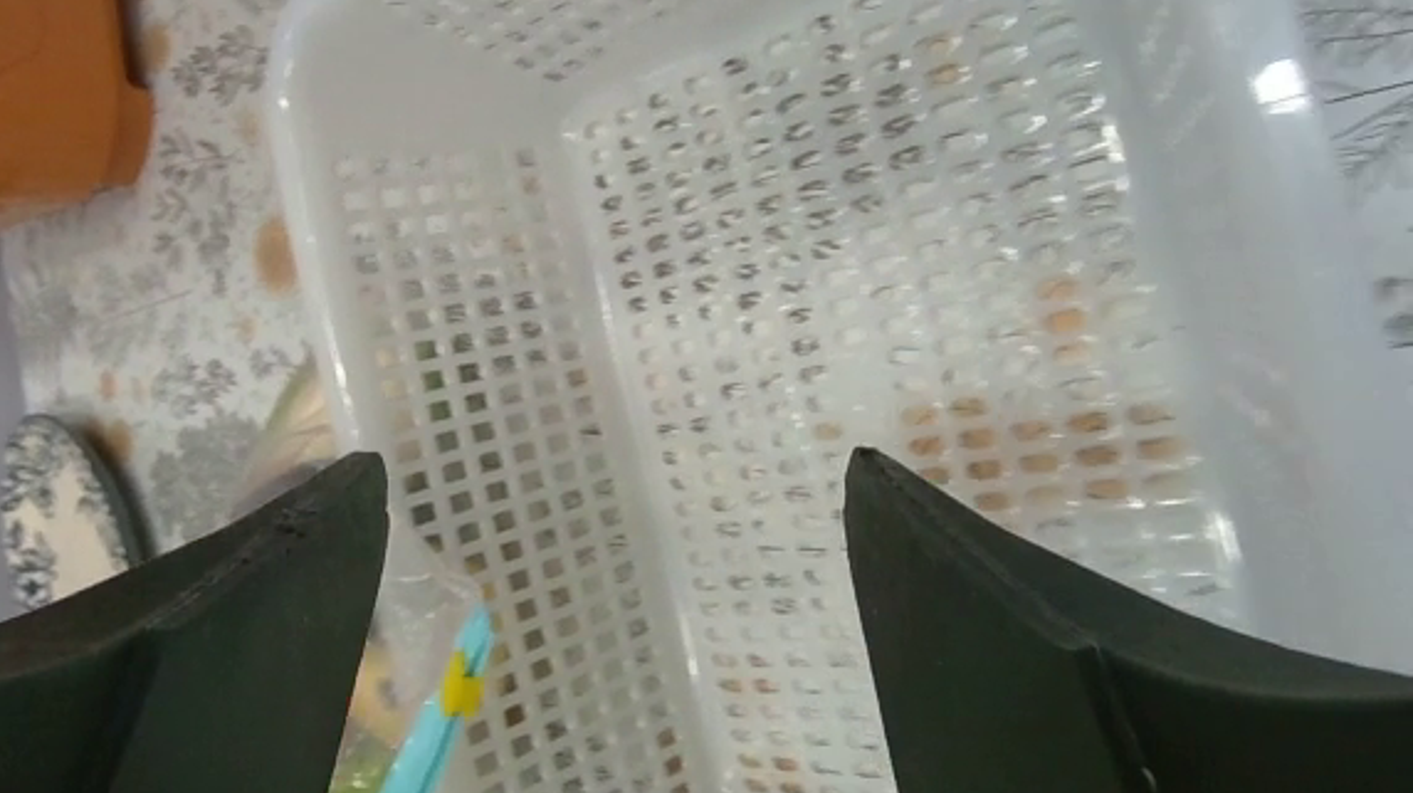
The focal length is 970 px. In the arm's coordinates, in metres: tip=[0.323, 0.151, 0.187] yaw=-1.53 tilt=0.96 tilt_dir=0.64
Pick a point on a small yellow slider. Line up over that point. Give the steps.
Small yellow slider: pixel (463, 688)
Spot straight below the gripper: (994, 358)
Error right in the picture: about -0.074 m
Error up in the picture: about -0.070 m
Picture right, in the arm's axes = (cos(yaw), sin(yaw)) = (cos(-1.53), sin(-1.53)) = (0.041, -0.999)
Picture up, in the arm's axes = (-sin(yaw), cos(yaw)) = (0.999, 0.041)
Move = error right * picture right + error up * picture up = -0.074 * (0.041, -0.999) + (-0.070) * (0.999, 0.041) = (-0.073, 0.071) m
Goal = tip + move = (0.323, 0.151) + (-0.073, 0.071) = (0.250, 0.222) m
Distance to move = sqrt((-0.073)^2 + 0.071^2) = 0.102 m
Lined up before moving (within 0.02 m)? 0.102 >= 0.02, so no
